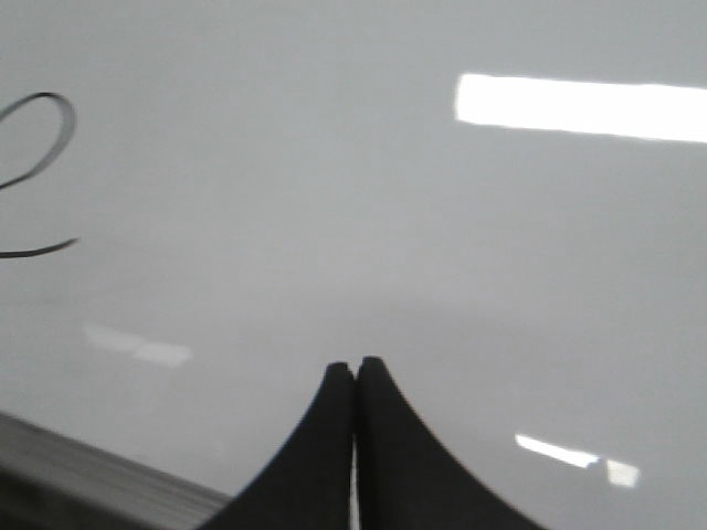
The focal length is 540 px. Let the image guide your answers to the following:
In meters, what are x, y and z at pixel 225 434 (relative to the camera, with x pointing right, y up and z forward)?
(-0.055, -0.075, 0.225)

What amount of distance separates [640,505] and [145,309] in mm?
209

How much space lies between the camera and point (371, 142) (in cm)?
23.8

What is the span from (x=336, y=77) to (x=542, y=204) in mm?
108

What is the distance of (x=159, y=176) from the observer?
10.09 inches

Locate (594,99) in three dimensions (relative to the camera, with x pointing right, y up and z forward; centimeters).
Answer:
(9.6, 6.2, 22.2)

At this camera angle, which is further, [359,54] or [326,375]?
[359,54]

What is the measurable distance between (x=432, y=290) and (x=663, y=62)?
12.7 cm

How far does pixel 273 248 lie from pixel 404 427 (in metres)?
0.162

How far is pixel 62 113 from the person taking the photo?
28.0 cm

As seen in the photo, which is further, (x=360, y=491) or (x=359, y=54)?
(x=359, y=54)

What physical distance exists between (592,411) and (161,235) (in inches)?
7.61

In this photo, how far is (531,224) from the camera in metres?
0.217

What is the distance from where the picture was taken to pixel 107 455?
0.236 meters

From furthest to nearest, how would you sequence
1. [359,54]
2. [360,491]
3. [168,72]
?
[168,72] > [359,54] > [360,491]

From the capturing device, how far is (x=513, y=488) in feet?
0.648

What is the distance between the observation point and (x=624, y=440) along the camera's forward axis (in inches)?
7.62

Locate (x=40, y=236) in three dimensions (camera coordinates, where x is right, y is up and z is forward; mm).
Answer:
(-153, 8, 263)

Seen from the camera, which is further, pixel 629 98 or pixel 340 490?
pixel 629 98

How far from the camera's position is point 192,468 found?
225 mm

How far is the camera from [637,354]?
0.199 meters

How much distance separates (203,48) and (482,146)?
0.147 meters

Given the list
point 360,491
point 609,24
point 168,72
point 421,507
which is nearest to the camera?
point 421,507
